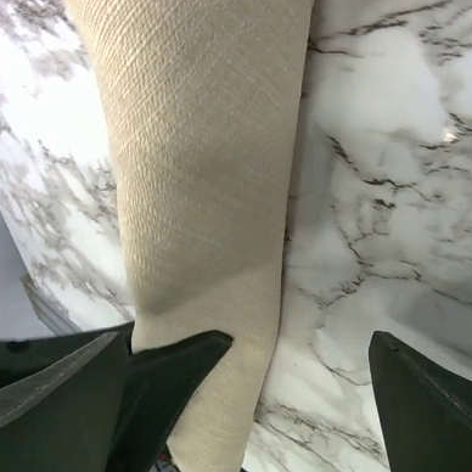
<question>Say whether the arm needs to shift left or right to align with the tan woven cloth napkin at x=198, y=65.
(A) right (B) left</question>
<answer>(B)</answer>
<question>Teleop check — nudging the hand 7 cm forward, would it still be short of the tan woven cloth napkin at x=198, y=65?
(A) No (B) Yes</question>
<answer>(A)</answer>
